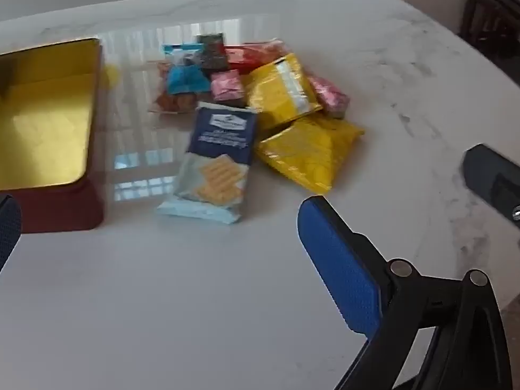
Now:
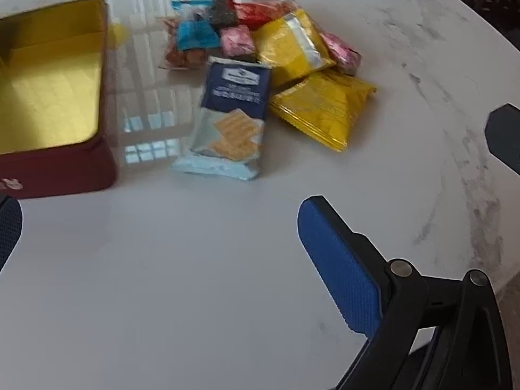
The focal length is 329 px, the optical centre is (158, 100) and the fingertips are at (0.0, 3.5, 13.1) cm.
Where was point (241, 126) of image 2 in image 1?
[226, 171]
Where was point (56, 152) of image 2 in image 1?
[46, 191]
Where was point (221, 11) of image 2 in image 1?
[211, 56]
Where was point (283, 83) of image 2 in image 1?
[269, 128]
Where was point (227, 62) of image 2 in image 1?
[215, 107]
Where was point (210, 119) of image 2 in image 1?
[195, 164]
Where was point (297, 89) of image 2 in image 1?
[282, 134]
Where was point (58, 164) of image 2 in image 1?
[48, 203]
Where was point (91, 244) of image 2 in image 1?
[77, 280]
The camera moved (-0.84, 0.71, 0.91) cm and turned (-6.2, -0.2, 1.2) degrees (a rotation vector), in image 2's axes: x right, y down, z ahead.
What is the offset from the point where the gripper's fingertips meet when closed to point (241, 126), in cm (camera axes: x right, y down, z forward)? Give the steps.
In image 1: (226, 171)
Lens distortion: small
Without the rotation = (226, 171) rotated by (6.2, 0.2, -1.2) degrees = (227, 133)
Shift in x = 227 - 241 = -14 px
Pixels from centre = 227 - 158 = 69 px
Depth = (focal length · move right - pixels from centre · move ahead) / shift = (329 · (-0.84) - 69 · 0.91) / (-14) = (-276.36 - 62.79) / (-14) = -339.15 / (-14) = 24.2 cm
Right of the camera = (x - centre x) · depth / focal length = (241 - 158) · 24.2 / 329 = 6.1 cm
Down from the camera = (y - centre y) · depth / focal length = (126 - 100) · 24.2 / 329 = 1.9 cm
Offset = (right, down, depth) - fingertips = (6.1, 1.9, 24.2) - (0.0, 3.5, 13.1) = (6.1, -1.6, 11.1) cm
Would closing now pinch that exact spot? no
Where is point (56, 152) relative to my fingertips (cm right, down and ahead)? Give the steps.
In image 1: (46, 191)
Lens distortion: small
Without the rotation = (46, 191) rotated by (6.2, 0.2, -1.2) degrees = (51, 156)
Shift in x = 51 - 56 = -5 px, too small to triangulate
Estimated depth ≈ 19.7 cm
Right of the camera ≈ -6.4 cm
Down from the camera ≈ 3.3 cm
Offset = (right, down, depth) - fingertips = (-6.4, 3.3, 19.7) - (0.0, 3.5, 13.1) = (-6.4, -0.2, 6.6) cm
Would closing now pinch that exact spot? no
